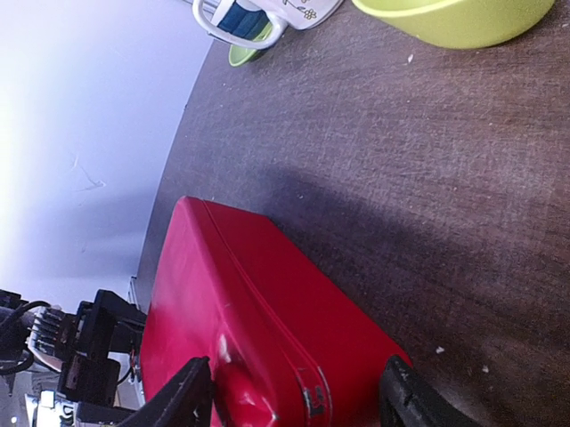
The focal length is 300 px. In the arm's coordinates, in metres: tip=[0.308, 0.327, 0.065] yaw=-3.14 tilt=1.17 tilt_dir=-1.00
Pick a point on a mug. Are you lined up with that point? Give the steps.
Mug: at (299, 13)
Spot straight below the gripper: (294, 373)
Error right in the image ~ -0.006 m
Error up in the image ~ 0.262 m
Image right, in the arm's axes = (cos(yaw), sin(yaw)) = (cos(-3.14), sin(-3.14)) = (-1.000, -0.002)
Image up, in the arm's axes = (-sin(yaw), cos(yaw)) = (0.002, -1.000)
Move = error right * image right + error up * image up = -0.006 * (-1.000, -0.002) + 0.262 * (0.002, -1.000) = (0.007, -0.262) m
New position = tip + move = (0.308, 0.327) + (0.007, -0.262) = (0.315, 0.065) m
Distance to move = sqrt(0.007**2 + (-0.262)**2) = 0.262 m
Lined up (within 0.02 m)? 0.262 >= 0.02, so no
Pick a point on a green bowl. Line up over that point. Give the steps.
Green bowl: at (240, 55)
Spot straight below the gripper: (294, 373)
Error right in the image ~ -0.125 m
Error up in the image ~ 0.343 m
Image right, in the arm's axes = (cos(yaw), sin(yaw)) = (cos(-3.14), sin(-3.14)) = (-1.000, -0.002)
Image up, in the arm's axes = (-sin(yaw), cos(yaw)) = (0.002, -1.000)
Move = error right * image right + error up * image up = -0.125 * (-1.000, -0.002) + 0.343 * (0.002, -1.000) = (0.126, -0.343) m
New position = tip + move = (0.308, 0.327) + (0.126, -0.343) = (0.434, -0.016) m
Distance to move = sqrt(0.126**2 + (-0.343)**2) = 0.365 m
Already lined up (within 0.02 m)? 0.365 >= 0.02, so no
